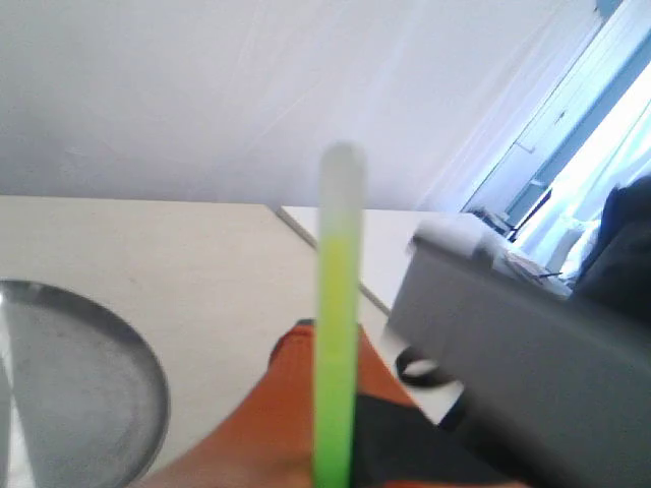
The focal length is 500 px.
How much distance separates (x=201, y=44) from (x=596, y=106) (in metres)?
3.707

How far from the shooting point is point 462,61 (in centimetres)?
136.1

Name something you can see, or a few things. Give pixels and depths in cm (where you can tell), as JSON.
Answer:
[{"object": "plate", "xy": [71, 391], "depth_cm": 42.6}, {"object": "stick", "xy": [336, 336]}]

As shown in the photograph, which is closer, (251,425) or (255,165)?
(251,425)

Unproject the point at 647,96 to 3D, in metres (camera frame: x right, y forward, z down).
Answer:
(2.276, 3.556, -0.880)

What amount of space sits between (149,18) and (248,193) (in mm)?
448

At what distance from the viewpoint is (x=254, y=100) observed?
2.930 ft

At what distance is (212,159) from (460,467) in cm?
89.2

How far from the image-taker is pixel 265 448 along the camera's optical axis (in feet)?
0.218

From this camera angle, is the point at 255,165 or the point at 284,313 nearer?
the point at 284,313

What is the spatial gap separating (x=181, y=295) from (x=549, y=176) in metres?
3.750

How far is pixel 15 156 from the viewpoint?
66.7cm

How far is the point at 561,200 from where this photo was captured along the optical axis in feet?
12.293

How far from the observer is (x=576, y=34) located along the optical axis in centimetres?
185.7

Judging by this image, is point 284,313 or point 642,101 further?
point 642,101

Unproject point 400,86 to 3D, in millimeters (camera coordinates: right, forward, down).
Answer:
(185, 1210, -324)

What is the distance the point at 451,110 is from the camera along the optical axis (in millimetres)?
1487

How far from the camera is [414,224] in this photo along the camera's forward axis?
1645 mm
